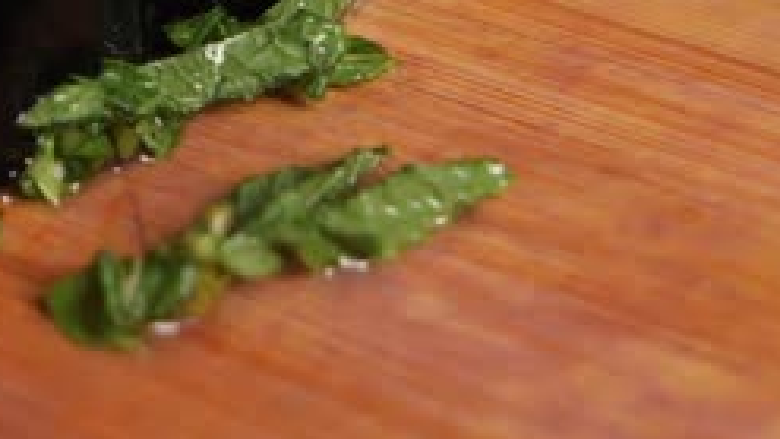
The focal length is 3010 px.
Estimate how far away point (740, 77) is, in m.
0.32
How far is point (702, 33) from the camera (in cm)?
33.2
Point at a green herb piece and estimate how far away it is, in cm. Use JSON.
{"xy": [270, 241], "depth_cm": 28.7}
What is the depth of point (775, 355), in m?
0.28
